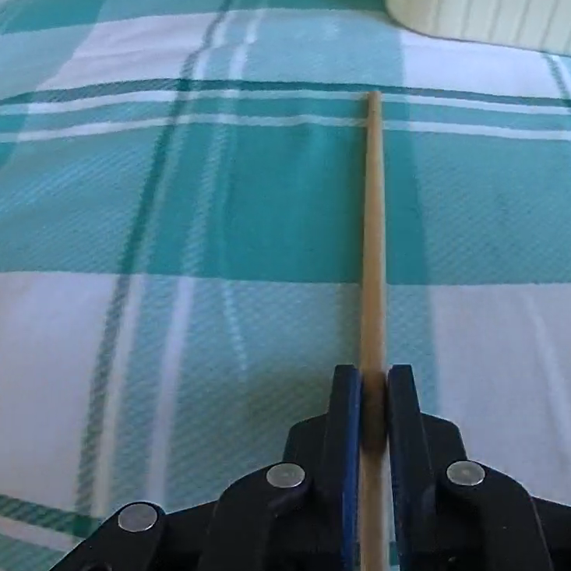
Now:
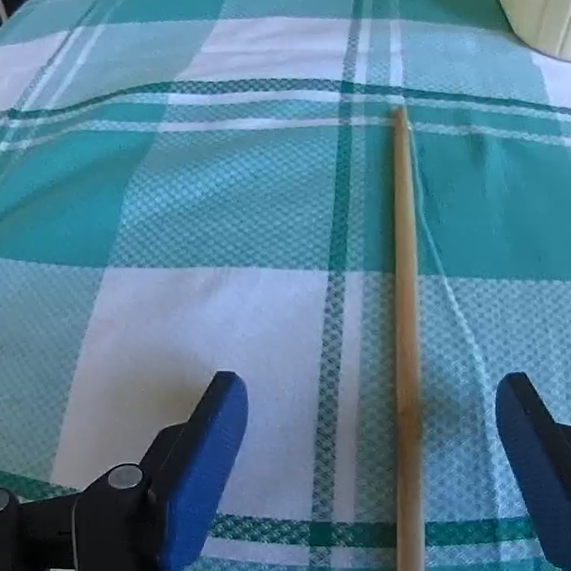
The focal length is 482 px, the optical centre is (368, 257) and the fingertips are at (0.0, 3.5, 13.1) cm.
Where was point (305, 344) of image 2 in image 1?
[87, 346]
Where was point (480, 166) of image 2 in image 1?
[296, 159]
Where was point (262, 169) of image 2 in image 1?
[86, 174]
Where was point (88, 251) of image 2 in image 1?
out of view
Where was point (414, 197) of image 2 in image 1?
[215, 195]
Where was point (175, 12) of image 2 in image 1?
[60, 19]
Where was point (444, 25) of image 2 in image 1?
[310, 10]
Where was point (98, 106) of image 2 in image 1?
out of view
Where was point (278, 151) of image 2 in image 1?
[104, 155]
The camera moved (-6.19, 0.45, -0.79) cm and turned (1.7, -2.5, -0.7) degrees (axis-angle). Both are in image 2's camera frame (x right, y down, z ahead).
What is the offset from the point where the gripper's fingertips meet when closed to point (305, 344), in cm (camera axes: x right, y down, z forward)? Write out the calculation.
In image 1: (87, 346)
Lens distortion: too large to triangulate
Estimated depth ≈ 13.7 cm
Right of the camera = (x − centre x) × depth ÷ focal length = (305 − 368) × 13.7 ÷ 482 = -1.8 cm
Down from the camera = (y − centre y) × depth ÷ focal length = (344 − 257) × 13.7 ÷ 482 = 2.5 cm
Offset = (right, down, depth) − fingertips = (-1.8, 2.5, 13.7) − (0.0, 3.5, 13.1) = (-1.8, -1.0, 0.6) cm
Between the fingers? maybe
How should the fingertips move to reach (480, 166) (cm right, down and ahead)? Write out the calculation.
In image 1: (296, 159)
Lens distortion: small
Corrected for the turn = (296, 159) rotated by (-1.7, 2.5, 0.7) degrees = (319, 174)
Shift in x = 319 − 480 = -161 px
Pixels from centre = 319 − 368 = -49 px
Depth = (focal length × move right − pixels from centre × move ahead) ÷ shift = (482 × (-6.19) − (-49) × (-0.79)) ÷ (-161) = (-2983.58 − 38.71) ÷ (-161) = -3022.29 ÷ (-161) = 18.8 cm
Right of the camera ≈ 4.5 cm
Down from the camera ≈ -3.7 cm
Offset = (right, down, depth) − fingertips = (4.5, -3.7, 18.8) − (0.0, 3.5, 13.1) = (4.5, -7.2, 5.7) cm
Between the fingers? no
